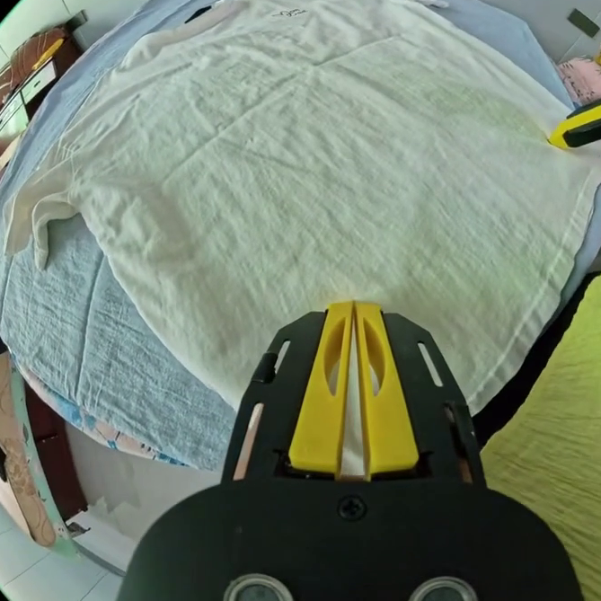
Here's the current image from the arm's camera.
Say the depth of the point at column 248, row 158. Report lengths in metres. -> 0.274 metres
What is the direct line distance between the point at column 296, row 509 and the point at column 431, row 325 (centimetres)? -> 22.3 centimetres
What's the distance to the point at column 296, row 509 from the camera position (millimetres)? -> 45 millimetres
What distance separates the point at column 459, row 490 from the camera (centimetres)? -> 4.1 centimetres
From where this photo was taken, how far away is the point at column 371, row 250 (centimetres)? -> 24.3 centimetres
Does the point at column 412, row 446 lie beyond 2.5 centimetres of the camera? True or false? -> True
